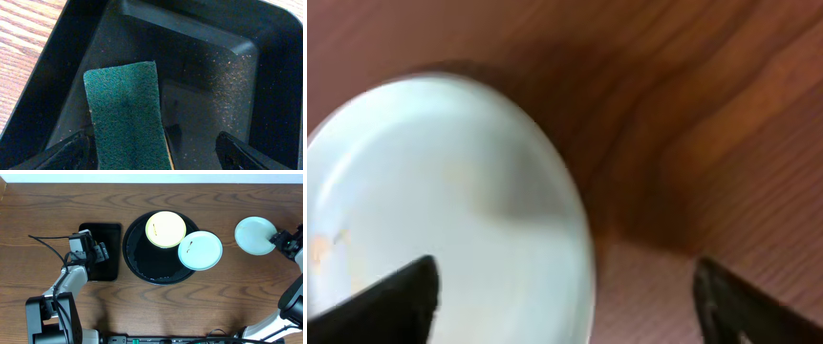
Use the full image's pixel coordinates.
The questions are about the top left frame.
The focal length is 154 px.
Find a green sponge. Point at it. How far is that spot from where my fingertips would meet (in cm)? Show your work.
Where the fingertips would meet: pixel (151, 139), depth ≈ 9.5 cm
Green sponge: pixel (125, 117), depth ≈ 12.5 cm
Forward = object depth - fingertip depth = 12.5 - 9.5 = 3.0 cm
Right of the fingertips ≈ -2.1 cm
Down from the fingertips ≈ -0.7 cm
Total distance = √(forward² + right² + down²) = √(3.0² + (-2.1)² + (-0.7)²) = 3.7 cm
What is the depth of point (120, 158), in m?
0.120
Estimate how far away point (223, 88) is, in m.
0.154
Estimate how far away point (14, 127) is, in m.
0.090
